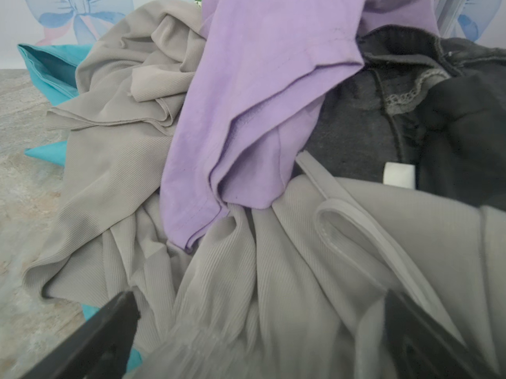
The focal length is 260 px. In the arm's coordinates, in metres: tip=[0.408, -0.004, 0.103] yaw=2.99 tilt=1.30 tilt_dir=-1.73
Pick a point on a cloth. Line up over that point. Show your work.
Cloth: at (287, 8)
Where the gripper would land: (257, 317)
Gap right in the image ≈ 0.015 m
Gap up in the image ≈ 0.133 m
Image right, in the arm's axes = (cos(yaw), sin(yaw)) = (cos(2.99), sin(2.99)) = (-0.989, 0.151)
Image up, in the arm's axes = (-sin(yaw), cos(yaw)) = (-0.151, -0.989)
Move = gap right * image right + gap up * image up = 0.015 * (-0.989, 0.151) + 0.133 * (-0.151, -0.989) = (-0.035, -0.129) m
New position = tip + move = (0.408, -0.004) + (-0.035, -0.129) = (0.373, -0.133) m
Length of the move = sqrt((-0.035)^2 + (-0.129)^2) = 0.134 m
Lined up before moving (within 0.02 m)? 0.134 >= 0.02, so no
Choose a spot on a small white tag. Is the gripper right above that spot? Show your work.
Small white tag: at (397, 173)
Where the gripper would land: (257, 317)
Gap right in the image ≈ 0.068 m
Gap up in the image ≈ 0.055 m
Image right, in the arm's axes = (cos(yaw), sin(yaw)) = (cos(2.99), sin(2.99)) = (-0.989, 0.151)
Image up, in the arm's axes = (-sin(yaw), cos(yaw)) = (-0.151, -0.989)
Move = gap right * image right + gap up * image up = 0.068 * (-0.989, 0.151) + 0.055 * (-0.151, -0.989) = (-0.076, -0.044) m
New position = tip + move = (0.408, -0.004) + (-0.076, -0.044) = (0.332, -0.048) m
Length of the move = sqrt((-0.076)^2 + (-0.044)^2) = 0.088 m
Lined up (within 0.02 m)? 0.088 >= 0.02, so no
